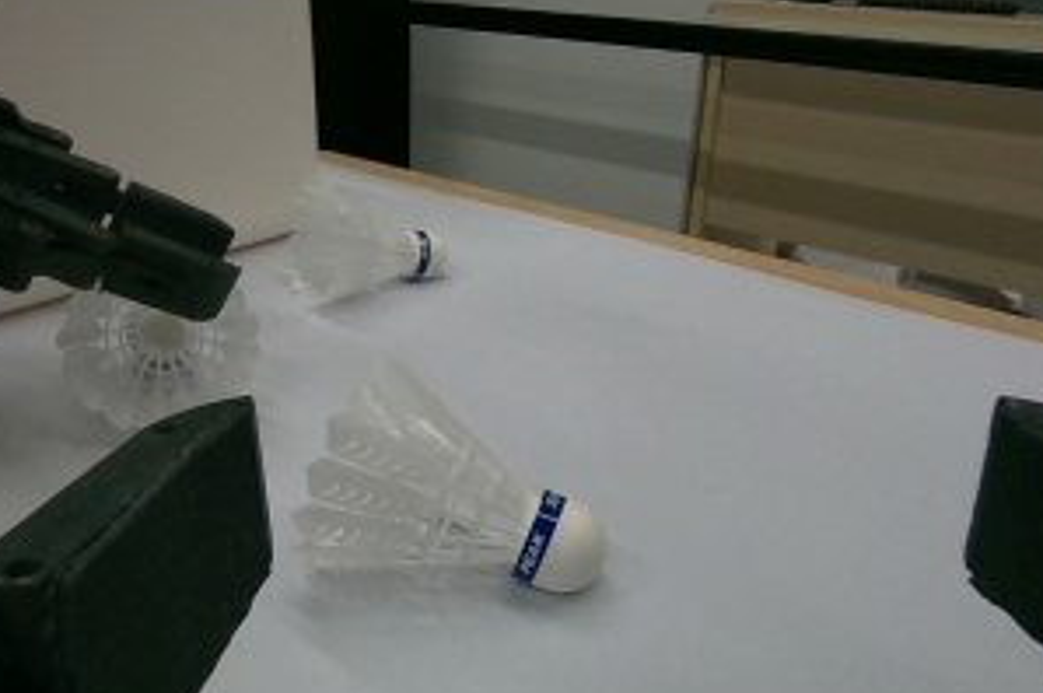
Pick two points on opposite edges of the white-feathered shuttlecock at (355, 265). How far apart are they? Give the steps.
Real size ≈ 5.0 cm
Edge pixels: (339, 300), (381, 215)
Size in pixels = √((381 − 339)² + (300 − 215)²) = 95 px
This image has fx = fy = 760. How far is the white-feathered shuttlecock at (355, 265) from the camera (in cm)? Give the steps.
Depth = focal length × real size ÷ size in pixels = 760 × 5.0 ÷ 95 = 40.0 cm
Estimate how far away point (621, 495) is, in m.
0.26
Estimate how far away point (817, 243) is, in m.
1.46
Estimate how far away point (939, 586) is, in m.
0.22
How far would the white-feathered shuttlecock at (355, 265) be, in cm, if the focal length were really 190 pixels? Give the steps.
Depth = focal length × real size ÷ size in pixels = 190 × 5.0 ÷ 95 = 10.0 cm
